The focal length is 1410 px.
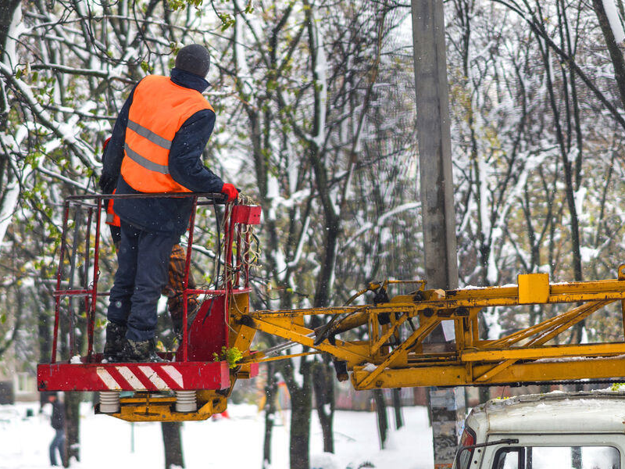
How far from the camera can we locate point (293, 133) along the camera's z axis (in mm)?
27531

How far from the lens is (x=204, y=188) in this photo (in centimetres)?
905

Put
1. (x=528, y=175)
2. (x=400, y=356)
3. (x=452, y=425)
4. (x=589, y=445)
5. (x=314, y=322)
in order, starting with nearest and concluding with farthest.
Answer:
(x=589, y=445) < (x=400, y=356) < (x=452, y=425) < (x=314, y=322) < (x=528, y=175)

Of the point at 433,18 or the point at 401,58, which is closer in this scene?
the point at 433,18

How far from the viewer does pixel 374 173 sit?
1089 inches

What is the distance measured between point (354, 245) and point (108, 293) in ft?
61.3

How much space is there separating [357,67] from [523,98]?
10.5 feet

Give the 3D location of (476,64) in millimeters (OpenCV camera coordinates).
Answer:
(3115, -3234, 26880)

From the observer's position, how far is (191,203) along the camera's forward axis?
9.91 m

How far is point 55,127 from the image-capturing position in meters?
16.0

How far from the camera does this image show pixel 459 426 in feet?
42.8

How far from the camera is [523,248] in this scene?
32.3m

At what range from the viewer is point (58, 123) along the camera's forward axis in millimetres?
16667

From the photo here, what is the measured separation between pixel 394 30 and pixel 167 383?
57.9 ft

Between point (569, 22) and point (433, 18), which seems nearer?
point (433, 18)

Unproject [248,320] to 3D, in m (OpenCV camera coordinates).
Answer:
(-0.44, 0.58, 9.59)

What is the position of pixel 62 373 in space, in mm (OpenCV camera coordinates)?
(-1580, 875, 8911)

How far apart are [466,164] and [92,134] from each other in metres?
7.41

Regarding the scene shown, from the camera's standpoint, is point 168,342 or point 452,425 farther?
point 168,342

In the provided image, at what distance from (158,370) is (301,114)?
1920 cm

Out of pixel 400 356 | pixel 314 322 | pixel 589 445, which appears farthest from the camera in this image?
pixel 314 322

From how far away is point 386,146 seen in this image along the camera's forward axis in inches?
1073

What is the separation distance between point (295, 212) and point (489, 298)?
19527 mm
